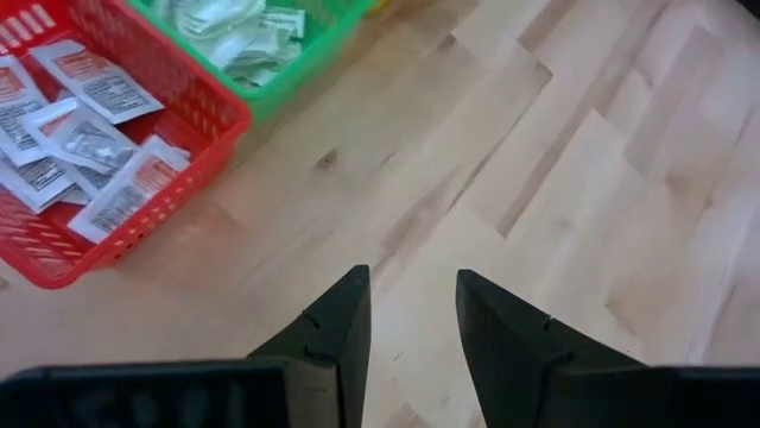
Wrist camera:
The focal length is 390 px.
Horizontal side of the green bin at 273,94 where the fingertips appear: right
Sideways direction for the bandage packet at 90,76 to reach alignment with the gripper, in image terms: right.
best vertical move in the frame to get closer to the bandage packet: up
